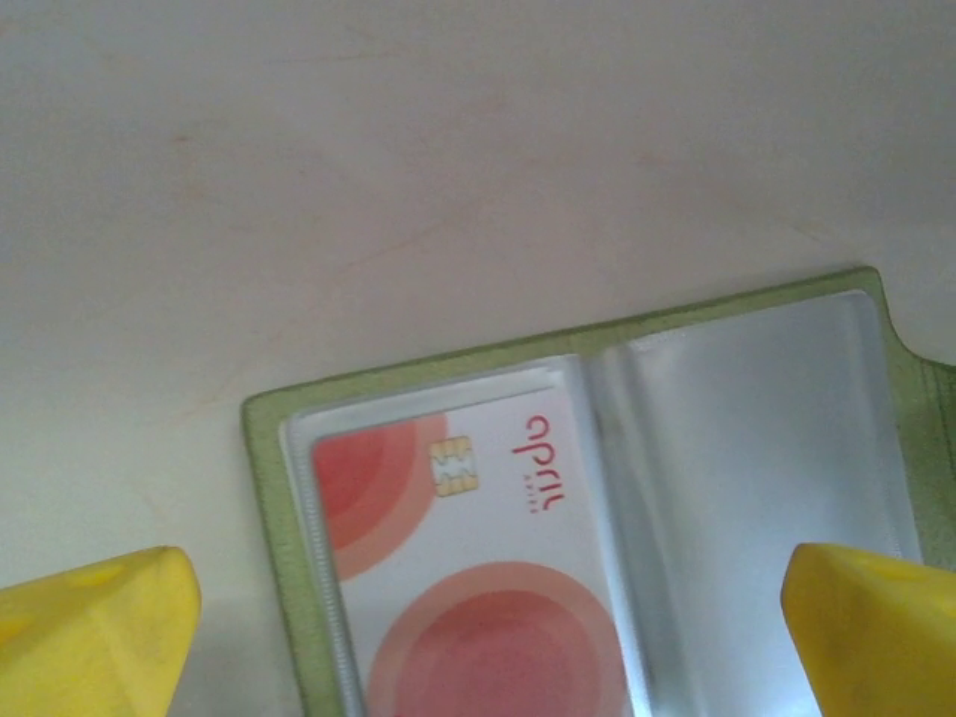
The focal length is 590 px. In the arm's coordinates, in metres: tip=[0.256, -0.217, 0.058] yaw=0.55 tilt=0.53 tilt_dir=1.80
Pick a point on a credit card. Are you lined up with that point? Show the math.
Credit card: pixel (465, 599)
Going straight down, the gripper lands at: (455, 520)
Gap right in the image ≈ 0.002 m
Gap up in the image ≈ -0.018 m
Image right, in the arm's axes = (cos(yaw), sin(yaw)) = (cos(0.55), sin(0.55)) = (0.853, 0.523)
Image up, in the arm's axes = (-sin(yaw), cos(yaw)) = (-0.523, 0.853)
Move = gap right × image right + gap up × image up = 0.002 × (0.853, 0.523) + (-0.018) × (-0.523, 0.853) = (0.011, -0.014) m
Goal = tip + move = (0.256, -0.217) + (0.011, -0.014) = (0.267, -0.231) m
Length of the move = √(0.011² + (-0.014)²) = 0.018 m
Lined up (within 0.02 m)? 0.018 < 0.02, so yes
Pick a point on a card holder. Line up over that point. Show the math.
Card holder: pixel (755, 450)
Going straight down, the gripper lands at: (455, 520)
Gap right in the image ≈ 0.074 m
Gap up in the image ≈ 0.014 m
Image right, in the arm's axes = (cos(yaw), sin(yaw)) = (cos(0.55), sin(0.55)) = (0.853, 0.523)
Image up, in the arm's axes = (-sin(yaw), cos(yaw)) = (-0.523, 0.853)
Move = gap right × image right + gap up × image up = 0.074 × (0.853, 0.523) + 0.014 × (-0.523, 0.853) = (0.056, 0.051) m
Goal = tip + move = (0.256, -0.217) + (0.056, 0.051) = (0.312, -0.166) m
Length of the move = √(0.056² + 0.051²) = 0.076 m
Lined up to begin with (within 0.02 m)? 0.076 ≥ 0.02, so no
